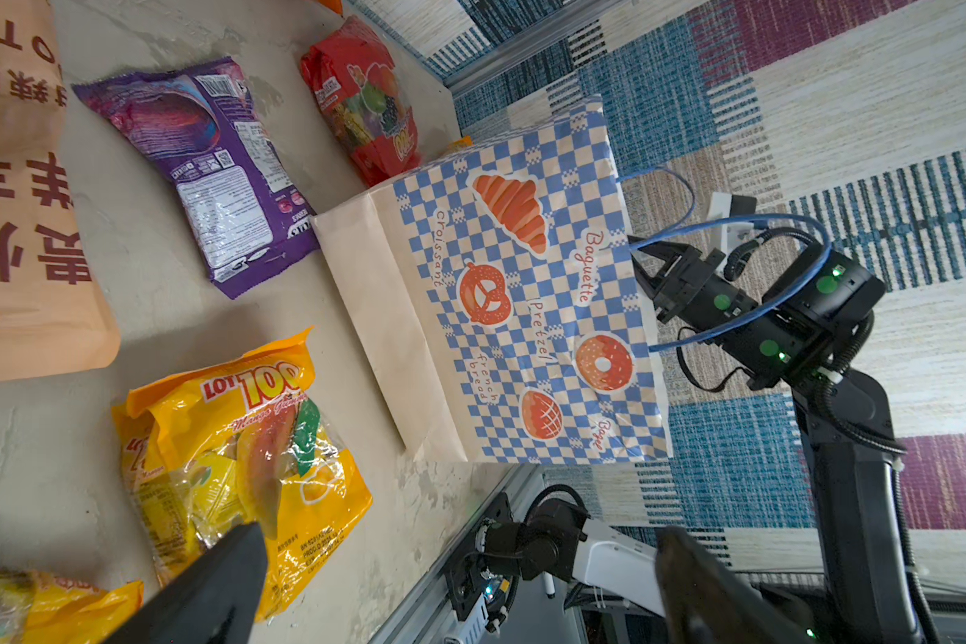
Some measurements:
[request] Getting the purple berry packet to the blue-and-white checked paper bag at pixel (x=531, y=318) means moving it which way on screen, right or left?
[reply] right
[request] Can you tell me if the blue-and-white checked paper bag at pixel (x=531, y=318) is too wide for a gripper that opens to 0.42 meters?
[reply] nope
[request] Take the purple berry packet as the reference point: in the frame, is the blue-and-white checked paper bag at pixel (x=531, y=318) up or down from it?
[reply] down
